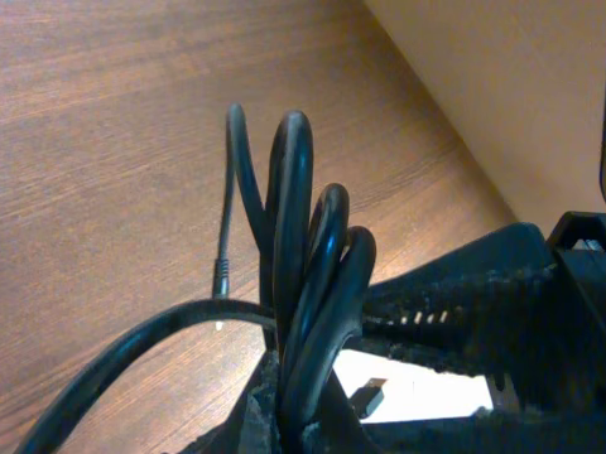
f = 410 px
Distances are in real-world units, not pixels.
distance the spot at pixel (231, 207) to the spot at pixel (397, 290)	38.1 centimetres
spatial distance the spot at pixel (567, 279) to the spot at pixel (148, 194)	41.4 centimetres
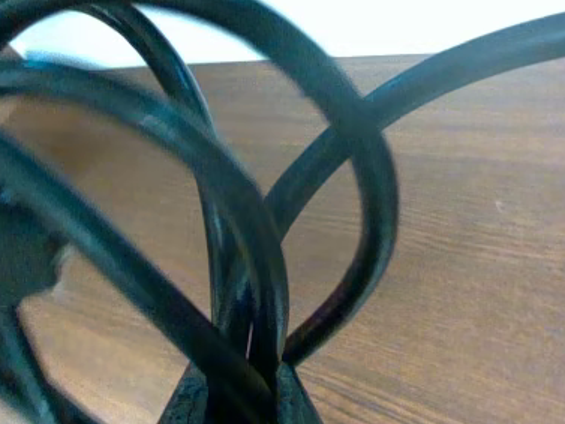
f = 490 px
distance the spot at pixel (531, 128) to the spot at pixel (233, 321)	45.7 centimetres
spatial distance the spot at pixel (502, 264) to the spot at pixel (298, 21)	38.3 centimetres
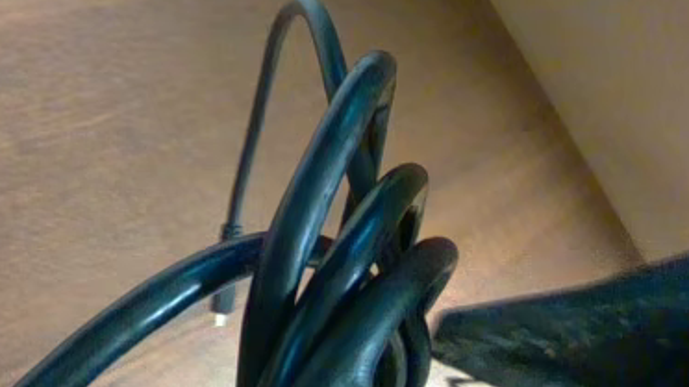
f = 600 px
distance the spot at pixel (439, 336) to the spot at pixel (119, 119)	37.8 centimetres
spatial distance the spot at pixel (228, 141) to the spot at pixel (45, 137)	15.0 centimetres
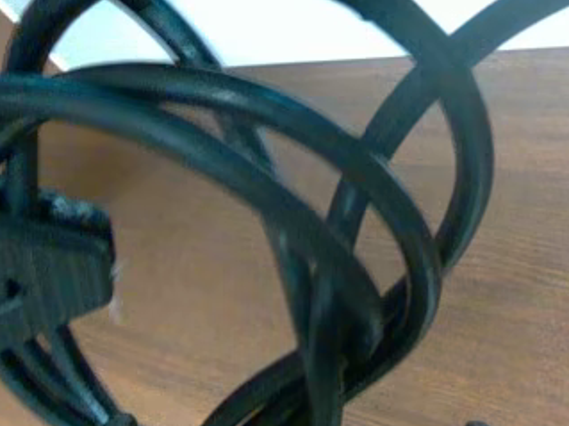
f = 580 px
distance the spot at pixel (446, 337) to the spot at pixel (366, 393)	7.5 centimetres
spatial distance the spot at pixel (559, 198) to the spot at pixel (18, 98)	44.7 centimetres
